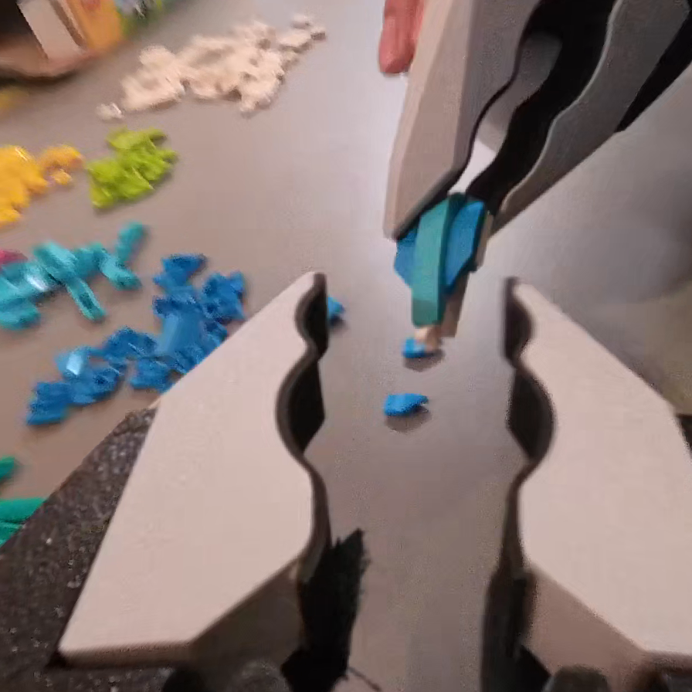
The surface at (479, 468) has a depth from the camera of 21 cm.
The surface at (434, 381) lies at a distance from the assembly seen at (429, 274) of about 9 cm.
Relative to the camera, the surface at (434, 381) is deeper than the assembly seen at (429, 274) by 9 cm.
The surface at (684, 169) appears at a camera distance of 29 cm.
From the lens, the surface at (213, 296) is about 31 cm away.
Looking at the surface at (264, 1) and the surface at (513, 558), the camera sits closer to the surface at (513, 558).
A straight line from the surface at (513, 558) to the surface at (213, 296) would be 25 cm long.
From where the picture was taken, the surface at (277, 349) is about 11 cm away.
